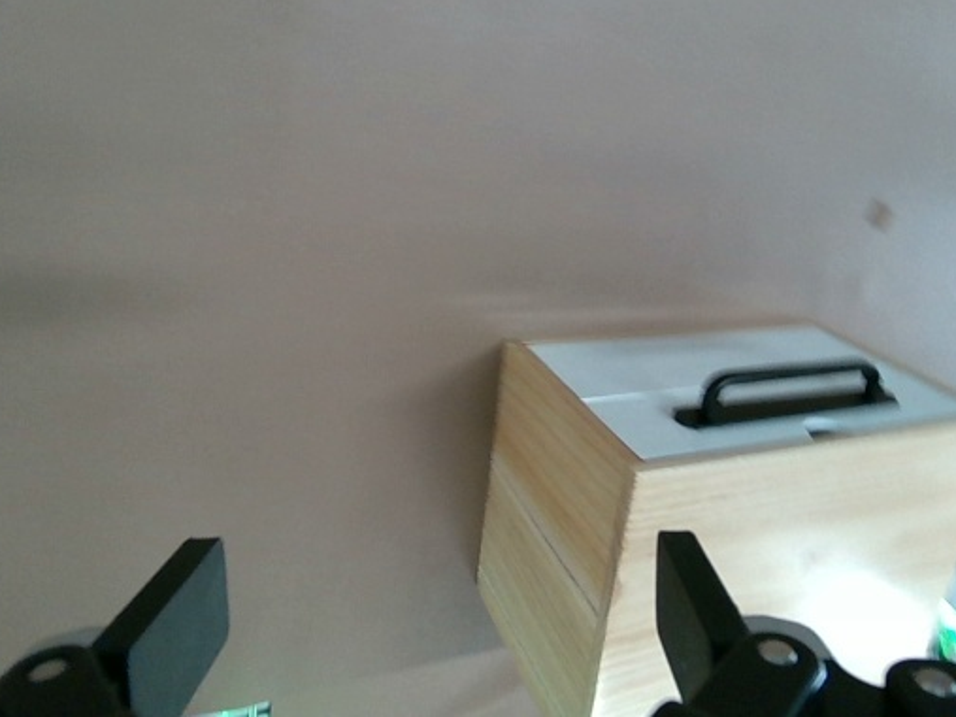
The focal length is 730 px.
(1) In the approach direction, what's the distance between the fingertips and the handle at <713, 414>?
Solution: roughly 33.5 centimeters
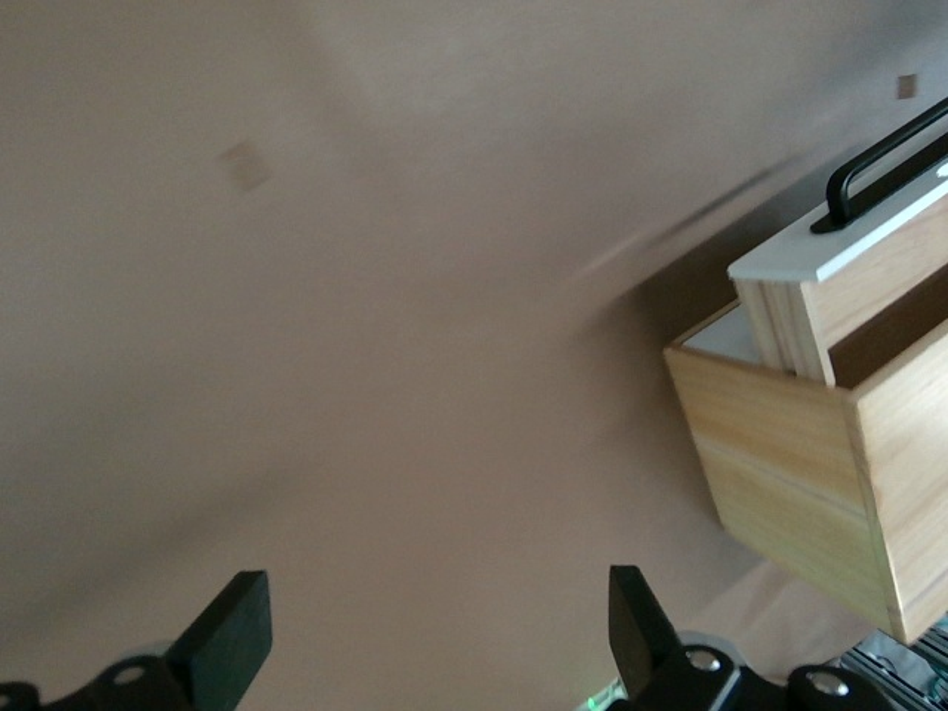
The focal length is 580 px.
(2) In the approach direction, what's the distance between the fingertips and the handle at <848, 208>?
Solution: roughly 25.8 centimeters
